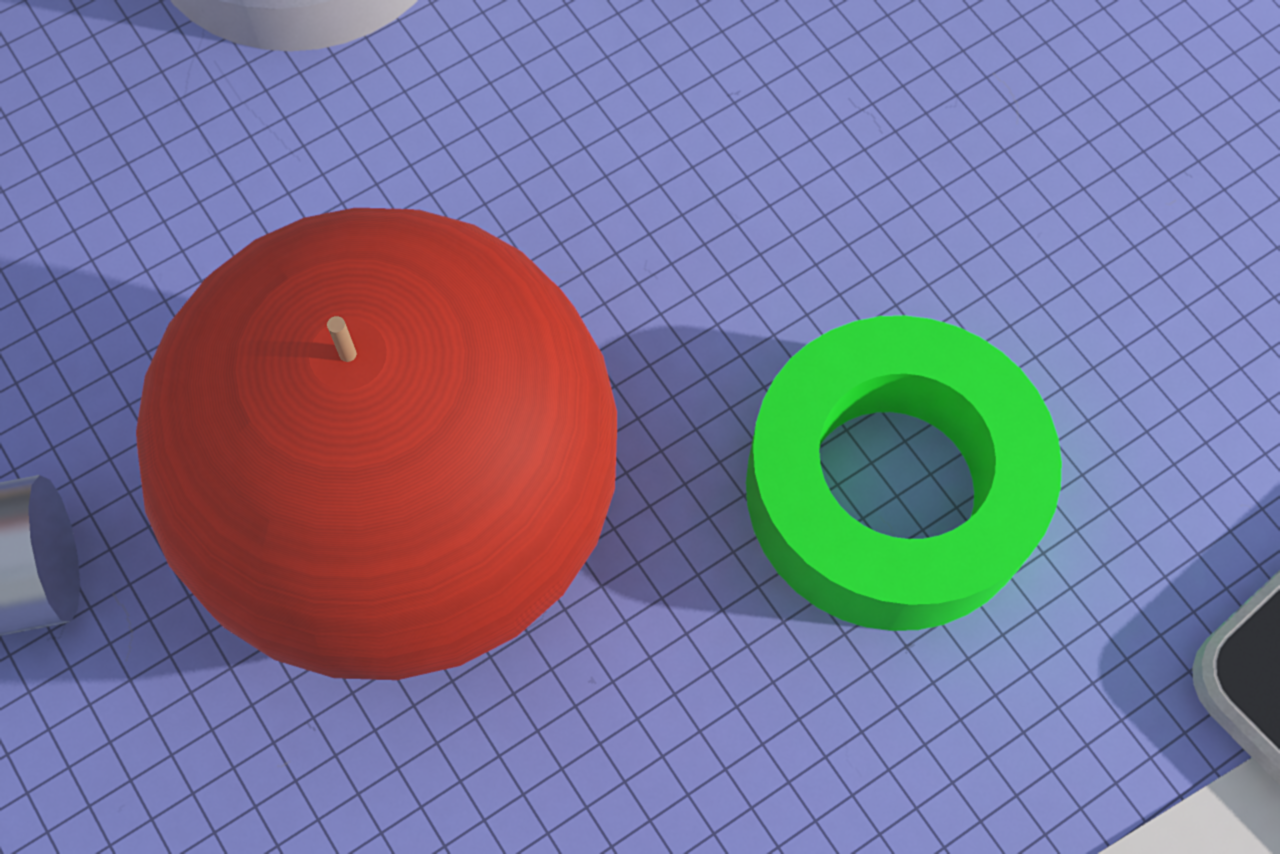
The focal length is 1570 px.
Is the surface at x=787, y=320 or is the surface at x=561, y=442 the farther one from the camera? Tell me briefly. The surface at x=787, y=320 is further.
How far is the surface at x=801, y=111 to the surface at x=386, y=652, in cm? Tell me briefly. approx 15.4 centimeters
Check whether the distance from the camera to the surface at x=24, y=409 is below 10 centimeters. (Y/N) N
Say which is more distant from the camera: the surface at x=77, y=169 or the surface at x=386, y=652. Tell me briefly. Looks like the surface at x=77, y=169.
How much distance lies between the surface at x=24, y=409 and the surface at x=77, y=169, point to point, in cm? Tell me briefly. ~5.4 centimeters
How far from the camera would you say the surface at x=133, y=453 is, in cm? Tell me briefly. About 30.2 centimeters.
The surface at x=561, y=442 to the surface at x=133, y=453, how far, in cm? Tell me briefly. Estimated: 10.6 centimeters.
What depth does the camera see the surface at x=801, y=111 at, in cm? Tell me briefly. Approximately 33.1 centimeters.
